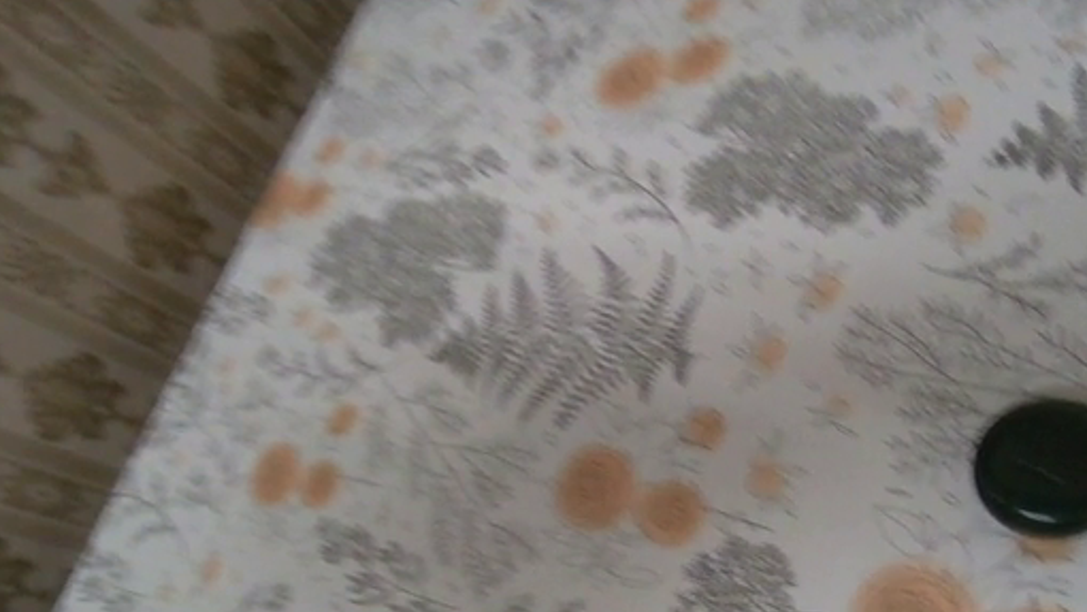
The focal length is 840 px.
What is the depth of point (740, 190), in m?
0.40
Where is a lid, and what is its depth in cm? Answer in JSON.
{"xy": [1056, 459], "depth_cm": 27.5}
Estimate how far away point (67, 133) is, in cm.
55.8
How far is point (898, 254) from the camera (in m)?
0.35
